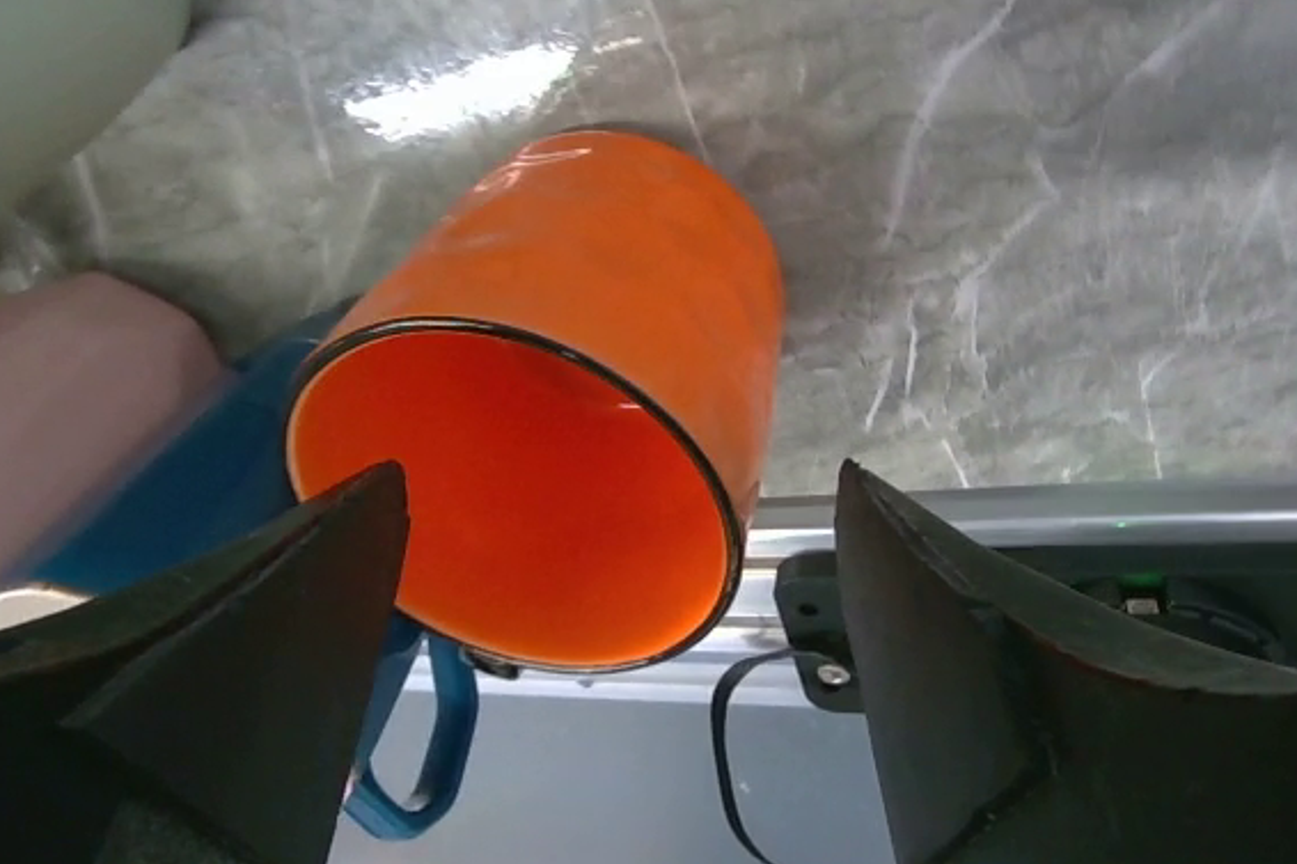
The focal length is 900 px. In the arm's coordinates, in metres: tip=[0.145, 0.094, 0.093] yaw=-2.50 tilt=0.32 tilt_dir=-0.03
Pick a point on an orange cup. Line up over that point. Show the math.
Orange cup: pixel (562, 255)
Where the gripper would land: (719, 234)
Gap right in the picture: about -0.014 m
Gap up in the picture: about 0.031 m (as if seen from straight overhead; perspective puts the point's pixel below the landing spot)
Picture right, in the arm's axes = (cos(yaw), sin(yaw)) = (cos(-2.50), sin(-2.50)) = (-0.801, -0.598)
Picture up, in the arm's axes = (-sin(yaw), cos(yaw)) = (0.598, -0.801)
Move = gap right * picture right + gap up * picture up = -0.014 * (-0.801, -0.598) + 0.031 * (0.598, -0.801) = (0.030, -0.016) m
Target = tip + move = (0.145, 0.094) + (0.030, -0.016) = (0.175, 0.078) m
Distance to move = sqrt(0.030^2 + (-0.016)^2) = 0.034 m
Lined up before the move (within 0.02 m)? 0.034 >= 0.02, so no
